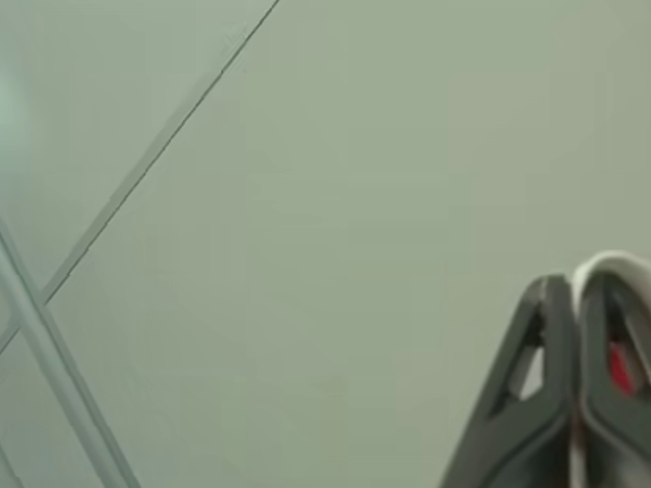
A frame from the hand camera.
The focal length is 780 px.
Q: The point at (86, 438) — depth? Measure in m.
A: approximately 1.029 m
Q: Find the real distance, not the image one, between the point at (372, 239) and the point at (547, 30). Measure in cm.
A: approximately 24.6 cm
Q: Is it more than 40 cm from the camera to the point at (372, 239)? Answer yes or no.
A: yes
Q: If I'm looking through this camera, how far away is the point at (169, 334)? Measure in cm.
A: approximately 93.1 cm
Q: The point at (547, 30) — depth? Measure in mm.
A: approximately 549 mm
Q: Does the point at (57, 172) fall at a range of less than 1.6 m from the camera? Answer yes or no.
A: yes
